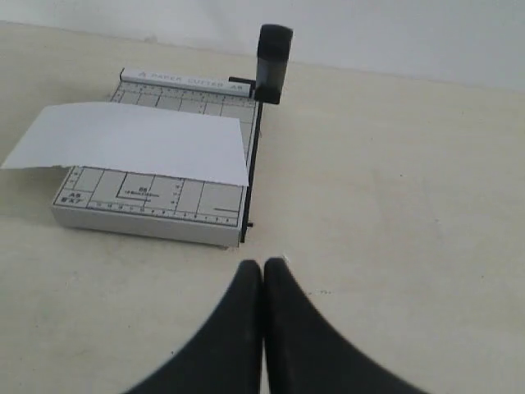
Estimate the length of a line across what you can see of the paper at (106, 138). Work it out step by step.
Real size: about 24.9 cm
Edges: (25, 133), (243, 149)
Size in pixels = sqrt((243 - 25)^2 + (149 - 133)^2) = 219 px
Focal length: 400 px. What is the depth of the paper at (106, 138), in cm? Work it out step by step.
Depth = focal length * real size / size in pixels = 400 * 24.9 / 219 = 45.5 cm
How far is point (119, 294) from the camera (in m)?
0.364
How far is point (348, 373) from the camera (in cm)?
6.3
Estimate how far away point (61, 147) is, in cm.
43.2
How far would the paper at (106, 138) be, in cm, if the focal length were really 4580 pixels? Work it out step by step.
Depth = focal length * real size / size in pixels = 4580 * 24.9 / 219 = 520.7 cm
